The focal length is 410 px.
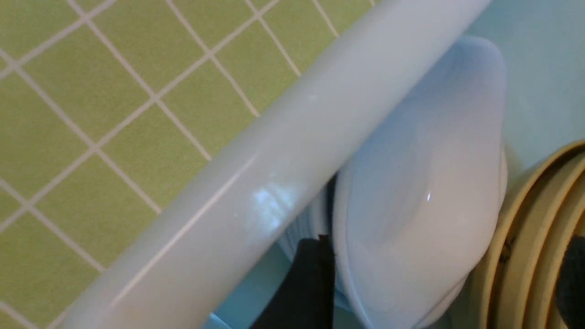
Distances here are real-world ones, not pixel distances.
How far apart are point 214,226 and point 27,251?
0.15 metres

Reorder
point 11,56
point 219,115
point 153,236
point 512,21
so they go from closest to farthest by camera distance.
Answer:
point 153,236 → point 11,56 → point 219,115 → point 512,21

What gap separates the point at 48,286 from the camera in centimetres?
19.0

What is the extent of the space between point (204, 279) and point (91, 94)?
15.4 cm

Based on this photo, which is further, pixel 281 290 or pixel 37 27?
pixel 37 27

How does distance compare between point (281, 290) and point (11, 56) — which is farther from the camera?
point (11, 56)

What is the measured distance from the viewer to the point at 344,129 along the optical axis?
0.10 meters

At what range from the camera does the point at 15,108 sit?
0.19 m

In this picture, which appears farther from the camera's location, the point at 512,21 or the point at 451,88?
the point at 512,21

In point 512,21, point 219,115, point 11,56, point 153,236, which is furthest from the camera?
point 512,21

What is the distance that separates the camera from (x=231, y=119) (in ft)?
0.78

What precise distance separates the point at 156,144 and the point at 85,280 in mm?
74

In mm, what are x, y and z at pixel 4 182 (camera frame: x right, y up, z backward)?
(-130, -6, -186)

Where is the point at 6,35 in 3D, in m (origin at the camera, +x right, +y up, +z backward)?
(-0.130, 0.060, -0.186)

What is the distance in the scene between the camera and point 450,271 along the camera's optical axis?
0.21m

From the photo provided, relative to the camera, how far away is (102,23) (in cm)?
20.5

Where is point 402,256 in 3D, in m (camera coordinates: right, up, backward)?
(0.052, -0.042, -0.198)

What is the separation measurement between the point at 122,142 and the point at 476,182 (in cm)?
18.5

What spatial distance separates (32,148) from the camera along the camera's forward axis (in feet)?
0.63

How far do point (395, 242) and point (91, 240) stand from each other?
0.15 m

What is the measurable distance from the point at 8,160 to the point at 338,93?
0.544 ft

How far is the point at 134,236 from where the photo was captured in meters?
0.21

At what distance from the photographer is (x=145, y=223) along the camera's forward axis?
0.711 ft
